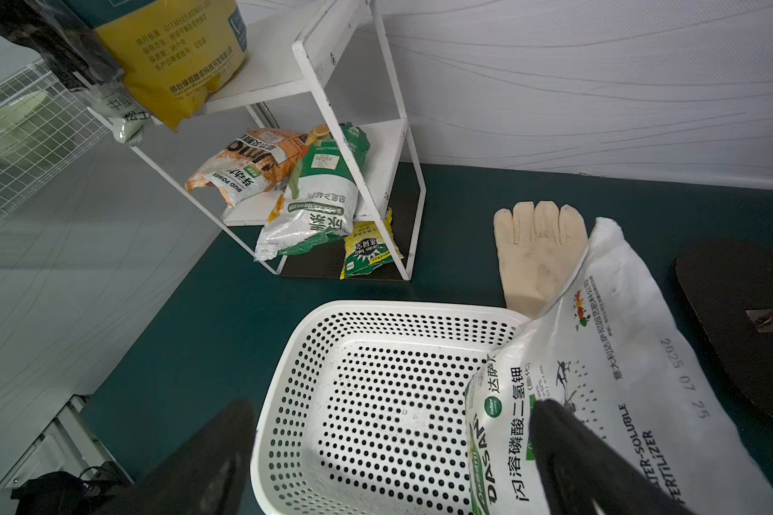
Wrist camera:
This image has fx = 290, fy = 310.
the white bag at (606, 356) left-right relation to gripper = right
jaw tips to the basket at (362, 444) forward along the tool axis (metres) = 0.185
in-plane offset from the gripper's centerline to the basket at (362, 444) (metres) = 0.035 to the left and 0.311 down
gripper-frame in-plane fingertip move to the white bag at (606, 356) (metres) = 0.144 to the right and 0.054 down
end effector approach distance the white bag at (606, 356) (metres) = 0.081
